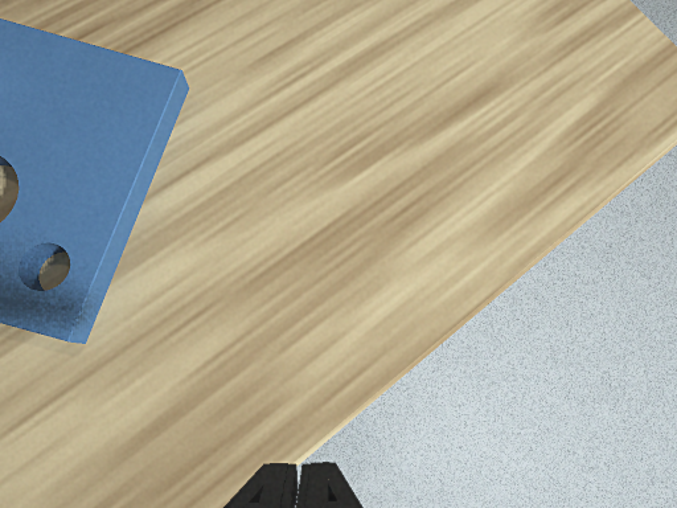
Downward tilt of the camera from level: 75°
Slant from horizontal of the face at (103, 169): 0°
